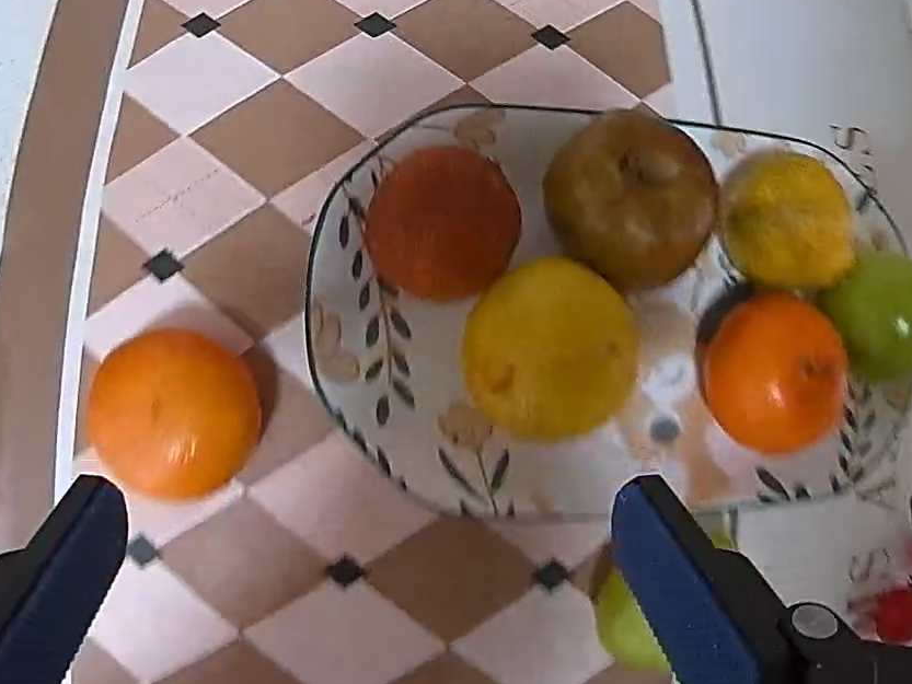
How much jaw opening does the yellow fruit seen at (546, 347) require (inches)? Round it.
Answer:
approx. 2 in
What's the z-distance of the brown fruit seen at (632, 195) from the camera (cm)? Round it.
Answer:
approx. 21 cm
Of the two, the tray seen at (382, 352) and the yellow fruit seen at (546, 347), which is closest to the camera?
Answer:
the yellow fruit
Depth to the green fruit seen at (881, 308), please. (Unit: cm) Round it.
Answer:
approx. 21 cm
